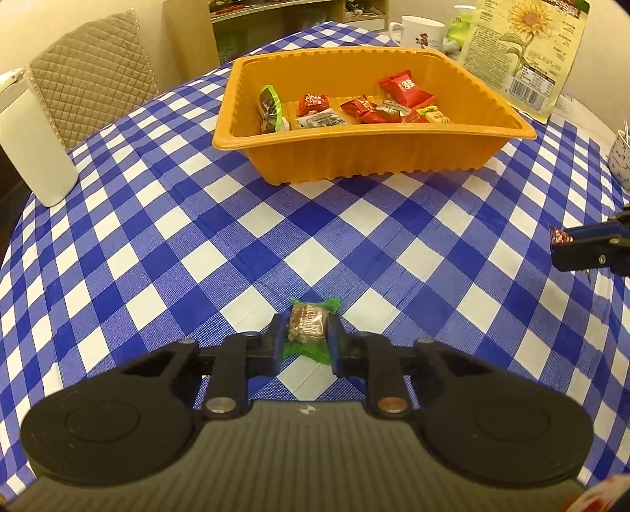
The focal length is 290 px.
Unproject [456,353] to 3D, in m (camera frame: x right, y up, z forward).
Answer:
(0.047, -0.033, 0.080)

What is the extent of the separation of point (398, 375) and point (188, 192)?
0.241 meters

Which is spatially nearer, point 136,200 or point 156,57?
point 136,200

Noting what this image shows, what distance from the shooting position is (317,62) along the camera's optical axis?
31.0 cm

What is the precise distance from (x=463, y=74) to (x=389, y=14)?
4.022ft

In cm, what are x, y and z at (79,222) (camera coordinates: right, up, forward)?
(-24.3, 2.8, 24.2)

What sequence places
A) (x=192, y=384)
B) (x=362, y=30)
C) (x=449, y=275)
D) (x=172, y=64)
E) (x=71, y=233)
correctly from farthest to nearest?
(x=172, y=64)
(x=362, y=30)
(x=71, y=233)
(x=449, y=275)
(x=192, y=384)

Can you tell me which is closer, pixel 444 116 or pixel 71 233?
pixel 71 233

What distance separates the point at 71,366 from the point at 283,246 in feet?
0.633

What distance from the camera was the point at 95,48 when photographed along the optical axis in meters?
0.618

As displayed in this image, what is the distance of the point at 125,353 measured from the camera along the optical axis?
0.536 ft

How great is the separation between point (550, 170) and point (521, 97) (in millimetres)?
174

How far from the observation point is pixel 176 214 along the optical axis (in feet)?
0.776

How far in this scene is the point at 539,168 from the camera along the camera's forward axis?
0.261 m

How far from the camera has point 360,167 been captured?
0.785 feet

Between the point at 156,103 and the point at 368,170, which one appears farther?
the point at 156,103

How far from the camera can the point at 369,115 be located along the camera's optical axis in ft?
0.905

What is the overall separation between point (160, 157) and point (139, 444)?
314mm

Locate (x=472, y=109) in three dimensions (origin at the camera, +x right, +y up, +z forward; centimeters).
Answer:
(18.4, 15.6, 26.3)

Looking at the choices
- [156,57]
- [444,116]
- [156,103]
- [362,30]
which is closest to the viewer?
[444,116]

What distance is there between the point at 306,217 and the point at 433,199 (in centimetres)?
10.9

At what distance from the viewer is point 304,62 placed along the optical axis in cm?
31.0

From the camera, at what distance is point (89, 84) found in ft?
2.233
